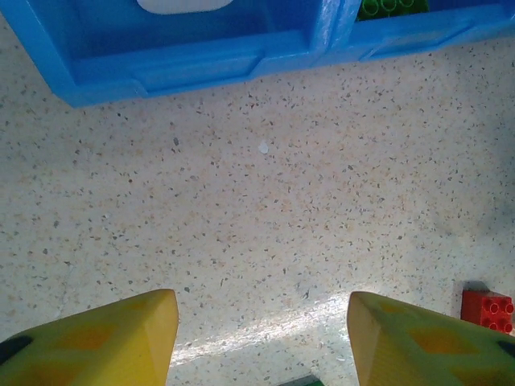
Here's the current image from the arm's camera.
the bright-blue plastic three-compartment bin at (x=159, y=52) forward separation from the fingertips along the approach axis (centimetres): 11.3
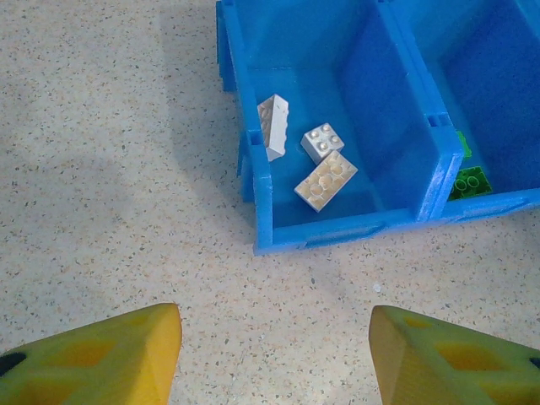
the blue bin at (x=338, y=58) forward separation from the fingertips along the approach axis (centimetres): 35.6
